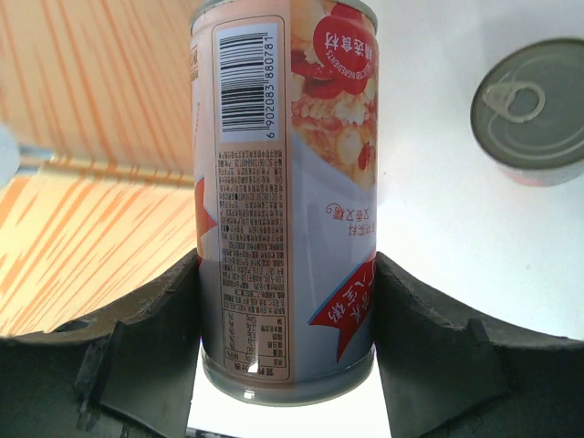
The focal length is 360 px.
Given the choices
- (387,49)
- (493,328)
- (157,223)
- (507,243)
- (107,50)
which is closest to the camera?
(493,328)

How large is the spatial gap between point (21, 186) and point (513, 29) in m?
0.370

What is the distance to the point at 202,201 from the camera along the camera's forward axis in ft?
0.352

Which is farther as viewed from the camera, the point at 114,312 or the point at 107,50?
the point at 107,50

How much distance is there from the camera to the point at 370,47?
102 mm

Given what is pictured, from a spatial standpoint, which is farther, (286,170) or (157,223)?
(157,223)

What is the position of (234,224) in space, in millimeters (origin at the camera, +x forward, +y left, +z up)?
(99, 17, -1)

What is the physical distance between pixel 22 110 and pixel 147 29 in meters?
0.097

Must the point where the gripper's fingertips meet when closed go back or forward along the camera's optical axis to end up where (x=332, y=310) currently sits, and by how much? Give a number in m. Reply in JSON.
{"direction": "back", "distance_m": 0.047}

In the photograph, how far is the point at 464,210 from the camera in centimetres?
32.2

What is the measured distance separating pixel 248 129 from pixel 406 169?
28.8 cm

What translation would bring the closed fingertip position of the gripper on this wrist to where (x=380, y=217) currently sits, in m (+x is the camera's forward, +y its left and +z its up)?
(0.219, -0.090, 0.018)

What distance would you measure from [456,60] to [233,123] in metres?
0.312

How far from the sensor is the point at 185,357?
105mm

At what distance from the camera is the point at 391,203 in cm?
36.1

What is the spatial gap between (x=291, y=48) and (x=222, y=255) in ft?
0.192

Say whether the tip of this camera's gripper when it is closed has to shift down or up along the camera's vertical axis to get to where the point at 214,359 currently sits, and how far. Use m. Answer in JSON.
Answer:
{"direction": "down", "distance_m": 0.027}

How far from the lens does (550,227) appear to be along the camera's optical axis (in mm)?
283

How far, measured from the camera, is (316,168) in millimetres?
95

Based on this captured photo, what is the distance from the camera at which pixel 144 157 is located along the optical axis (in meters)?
0.178

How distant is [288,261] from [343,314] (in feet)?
0.079

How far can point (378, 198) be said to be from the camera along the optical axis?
0.370 metres

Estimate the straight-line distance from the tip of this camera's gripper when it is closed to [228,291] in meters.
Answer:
0.050

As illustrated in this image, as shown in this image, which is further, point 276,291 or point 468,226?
point 468,226

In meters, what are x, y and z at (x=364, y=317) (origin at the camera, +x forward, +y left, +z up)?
(0.112, -0.022, -0.031)

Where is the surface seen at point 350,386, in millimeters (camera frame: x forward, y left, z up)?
(110, -17, -52)

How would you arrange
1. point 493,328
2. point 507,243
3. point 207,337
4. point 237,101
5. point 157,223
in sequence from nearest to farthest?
point 493,328 → point 237,101 → point 207,337 → point 157,223 → point 507,243
